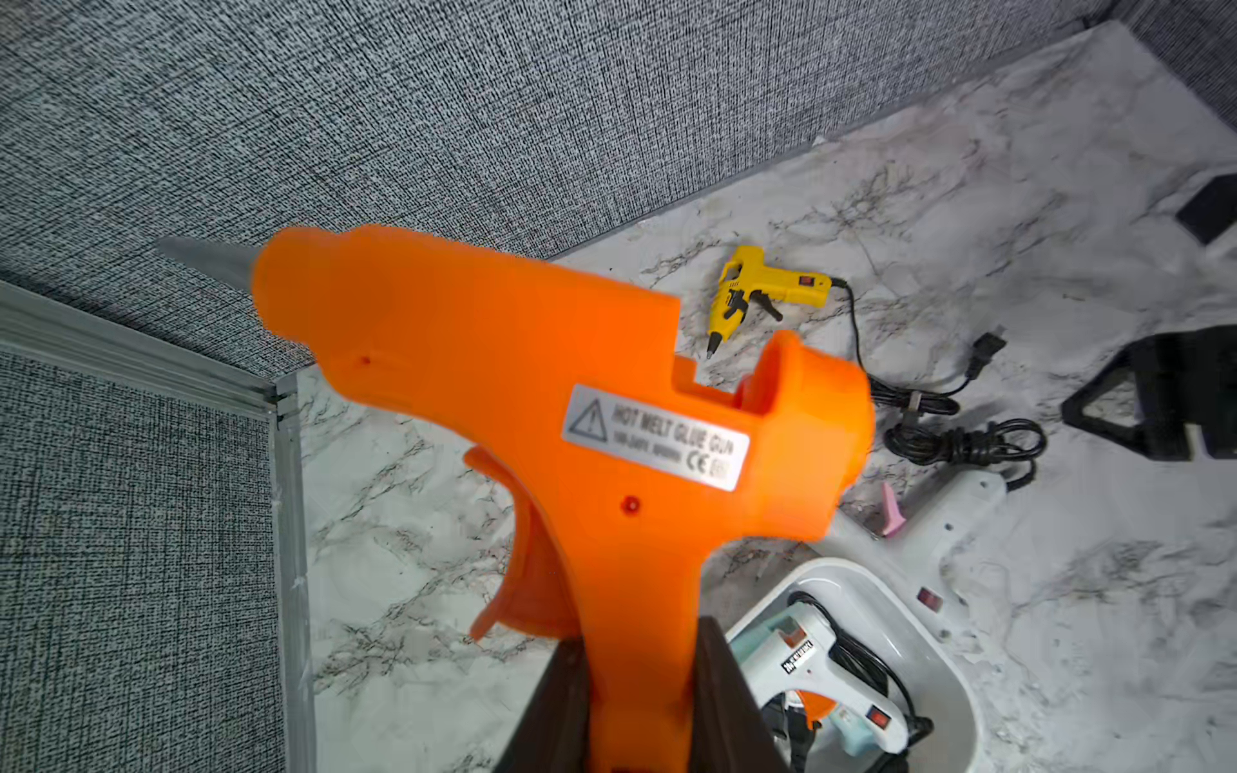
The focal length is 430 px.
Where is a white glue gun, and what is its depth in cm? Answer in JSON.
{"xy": [904, 556], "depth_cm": 35.9}
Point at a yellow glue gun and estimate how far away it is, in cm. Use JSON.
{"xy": [754, 283], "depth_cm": 45.7}
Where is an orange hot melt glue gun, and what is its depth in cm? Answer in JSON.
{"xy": [646, 468], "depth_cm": 6.5}
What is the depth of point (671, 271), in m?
0.508
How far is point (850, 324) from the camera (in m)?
0.454
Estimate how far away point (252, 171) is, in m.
0.385
